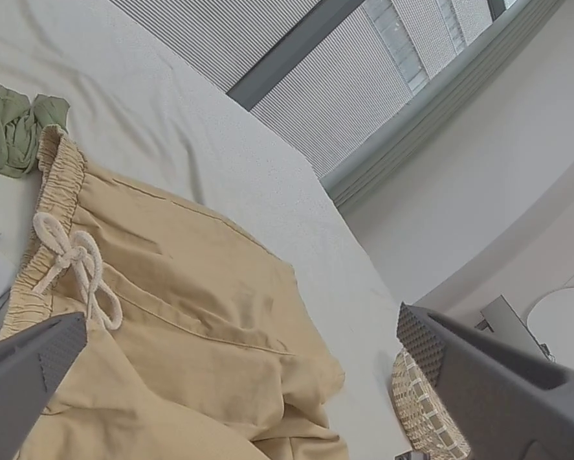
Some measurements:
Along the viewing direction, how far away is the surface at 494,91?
1954 mm

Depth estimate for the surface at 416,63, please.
1803 mm

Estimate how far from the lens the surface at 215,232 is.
484 mm

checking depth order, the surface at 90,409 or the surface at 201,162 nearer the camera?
the surface at 90,409

